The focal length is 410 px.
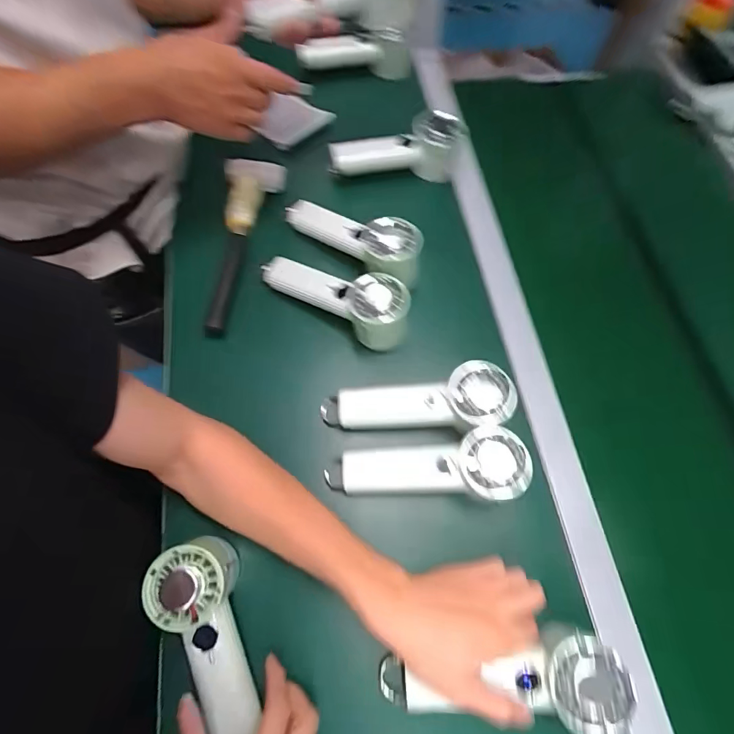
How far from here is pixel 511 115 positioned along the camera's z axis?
0.801m

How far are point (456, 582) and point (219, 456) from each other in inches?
9.20

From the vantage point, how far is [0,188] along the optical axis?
0.385 metres

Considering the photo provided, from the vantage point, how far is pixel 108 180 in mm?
438

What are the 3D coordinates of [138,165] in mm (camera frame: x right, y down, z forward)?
(-248, -219, 454)

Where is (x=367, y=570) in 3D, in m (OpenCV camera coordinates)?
(0.001, 0.170, 0.339)

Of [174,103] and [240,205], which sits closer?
[174,103]

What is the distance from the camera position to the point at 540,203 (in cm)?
89.8

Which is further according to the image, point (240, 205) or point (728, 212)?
point (728, 212)

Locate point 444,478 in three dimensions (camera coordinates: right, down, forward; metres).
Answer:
(0.075, 0.109, 0.395)

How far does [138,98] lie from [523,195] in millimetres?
779

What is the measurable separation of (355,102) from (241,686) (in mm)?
753

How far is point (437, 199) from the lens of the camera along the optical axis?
1.821 ft

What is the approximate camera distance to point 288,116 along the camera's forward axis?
0.635m

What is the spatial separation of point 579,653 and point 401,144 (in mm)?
596

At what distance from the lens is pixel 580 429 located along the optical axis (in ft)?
2.195

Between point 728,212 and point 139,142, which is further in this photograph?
point 728,212

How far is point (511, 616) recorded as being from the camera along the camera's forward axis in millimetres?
342

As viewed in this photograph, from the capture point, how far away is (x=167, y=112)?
14.99 inches

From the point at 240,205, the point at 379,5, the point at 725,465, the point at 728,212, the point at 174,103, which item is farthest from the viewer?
the point at 728,212

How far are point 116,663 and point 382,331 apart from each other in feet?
1.269

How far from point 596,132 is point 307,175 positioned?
1.889ft

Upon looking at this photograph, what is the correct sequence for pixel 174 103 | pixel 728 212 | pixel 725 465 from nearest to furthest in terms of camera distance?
pixel 174 103 → pixel 725 465 → pixel 728 212
